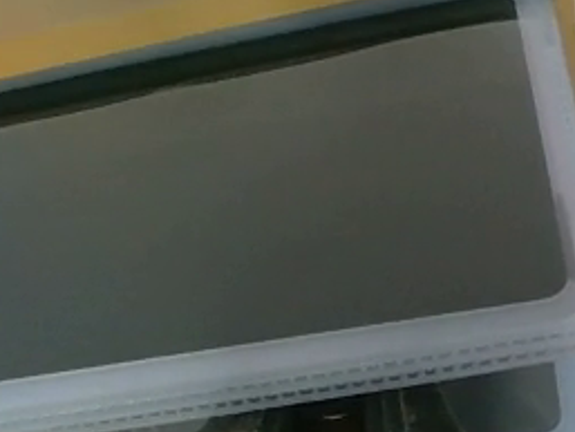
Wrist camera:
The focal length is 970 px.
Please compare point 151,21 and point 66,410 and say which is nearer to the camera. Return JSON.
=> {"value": "point 66,410"}
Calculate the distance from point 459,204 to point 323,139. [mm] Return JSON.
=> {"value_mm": 21}
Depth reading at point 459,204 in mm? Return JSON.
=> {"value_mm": 114}
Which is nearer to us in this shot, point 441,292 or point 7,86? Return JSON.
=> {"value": "point 441,292"}
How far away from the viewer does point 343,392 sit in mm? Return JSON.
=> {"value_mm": 107}
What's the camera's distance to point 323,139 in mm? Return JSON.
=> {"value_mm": 126}
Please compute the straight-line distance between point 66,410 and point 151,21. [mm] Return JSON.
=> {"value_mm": 57}
